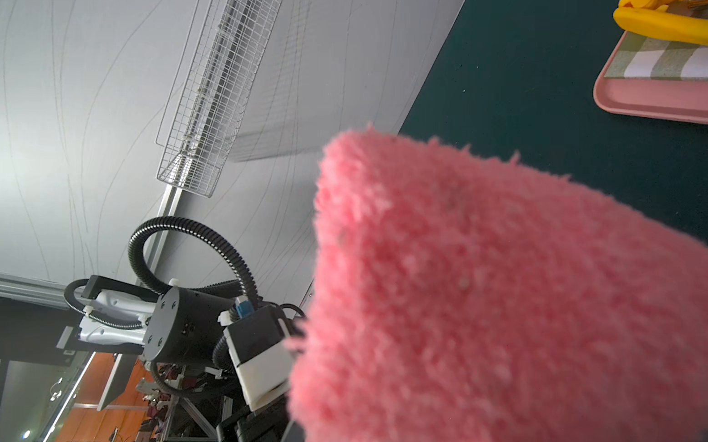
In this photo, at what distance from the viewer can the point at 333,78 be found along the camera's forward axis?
0.692 m

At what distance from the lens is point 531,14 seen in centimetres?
46.5

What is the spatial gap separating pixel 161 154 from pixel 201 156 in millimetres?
85

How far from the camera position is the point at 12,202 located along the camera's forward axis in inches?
25.65

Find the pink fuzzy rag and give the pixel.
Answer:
(513, 308)

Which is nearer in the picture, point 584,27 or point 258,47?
point 584,27

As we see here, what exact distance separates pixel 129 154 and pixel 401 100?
23.80 inches

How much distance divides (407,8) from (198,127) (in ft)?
1.665

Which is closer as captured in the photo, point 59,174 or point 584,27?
point 584,27

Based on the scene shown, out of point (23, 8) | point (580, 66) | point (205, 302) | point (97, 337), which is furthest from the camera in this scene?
point (23, 8)

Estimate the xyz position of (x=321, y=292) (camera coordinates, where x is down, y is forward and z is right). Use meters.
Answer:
(0.012, 0.054, -0.006)

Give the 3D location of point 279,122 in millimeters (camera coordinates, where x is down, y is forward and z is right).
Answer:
(-208, 704, -166)

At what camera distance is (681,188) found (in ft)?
0.792

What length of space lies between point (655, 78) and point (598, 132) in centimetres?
6.0

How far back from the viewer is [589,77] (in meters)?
0.344

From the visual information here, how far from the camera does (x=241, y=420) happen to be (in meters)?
0.221

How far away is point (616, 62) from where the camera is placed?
1.006ft

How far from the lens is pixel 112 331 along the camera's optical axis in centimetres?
39.6
